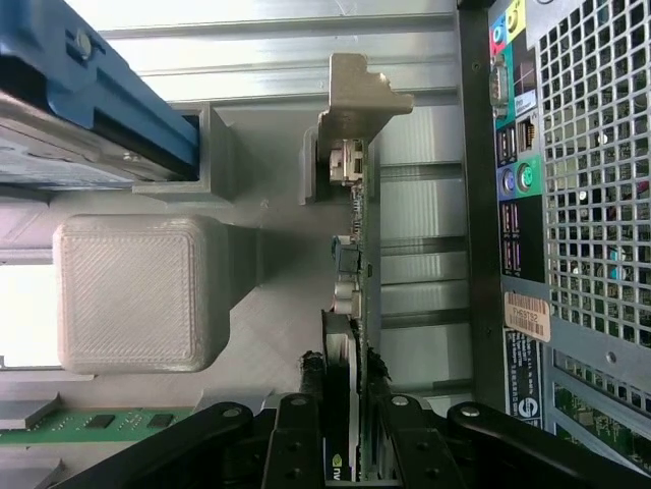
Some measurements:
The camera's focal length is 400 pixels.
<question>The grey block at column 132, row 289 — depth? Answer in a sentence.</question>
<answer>The camera is separated from the grey block at column 132, row 289 by 70 millimetres.</answer>
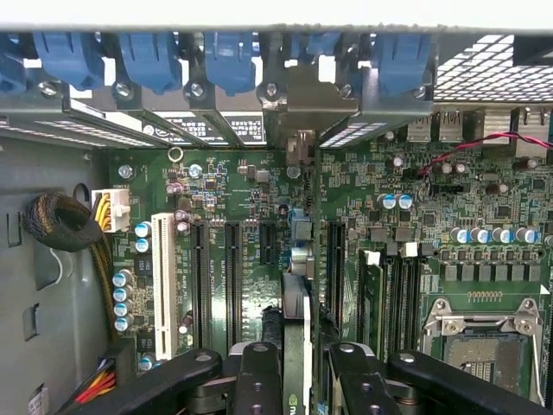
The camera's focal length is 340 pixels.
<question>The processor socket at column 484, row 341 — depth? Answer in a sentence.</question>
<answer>The camera is separated from the processor socket at column 484, row 341 by 212 millimetres.</answer>
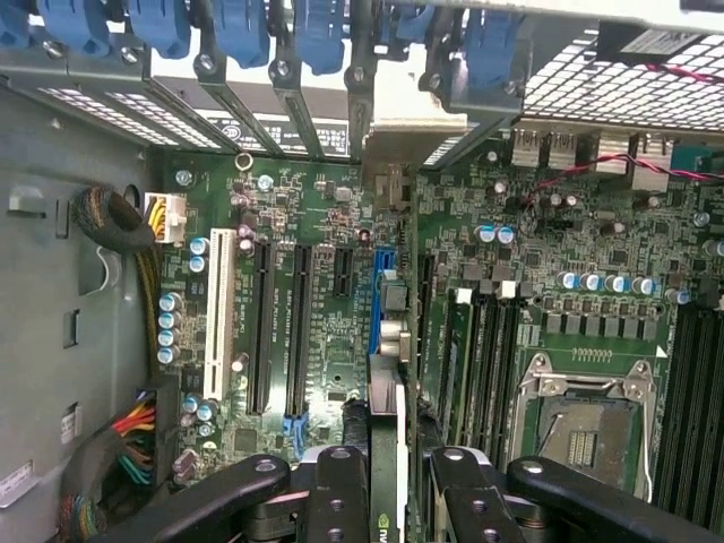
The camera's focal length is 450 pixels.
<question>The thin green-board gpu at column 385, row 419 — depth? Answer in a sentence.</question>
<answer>The camera is separated from the thin green-board gpu at column 385, row 419 by 132 millimetres.</answer>
